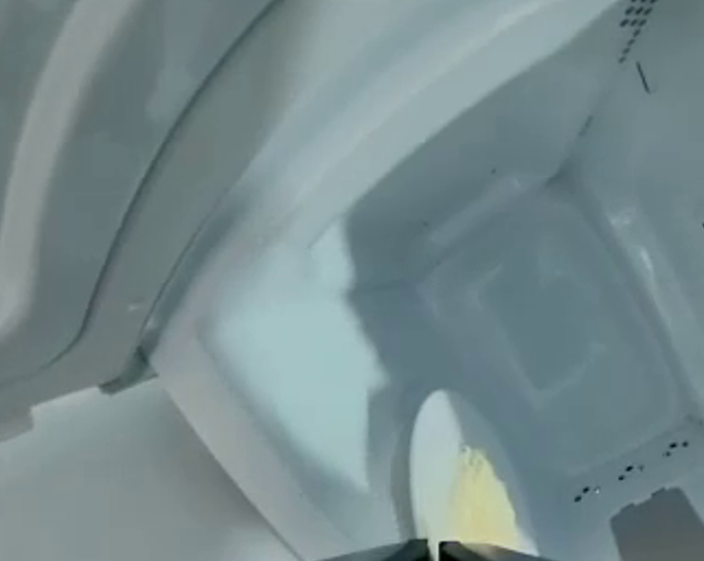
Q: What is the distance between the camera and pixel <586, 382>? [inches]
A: 10 in
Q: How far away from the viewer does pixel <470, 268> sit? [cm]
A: 31 cm
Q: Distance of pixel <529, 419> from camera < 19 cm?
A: No
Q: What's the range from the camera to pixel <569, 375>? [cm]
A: 27 cm
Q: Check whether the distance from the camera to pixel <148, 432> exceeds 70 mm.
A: Yes
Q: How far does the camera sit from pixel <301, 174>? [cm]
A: 8 cm
